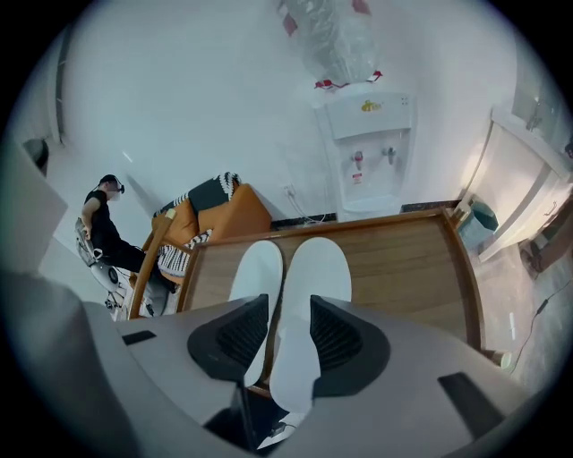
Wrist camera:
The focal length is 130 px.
lens-to-low wooden table at pixel (407,267) distance:
0.17 meters
the surface at (233,128) depth value:
0.57 meters
the surface at (287,269) camera depth:
0.25 meters
the surface at (244,266) camera depth:
0.27 meters
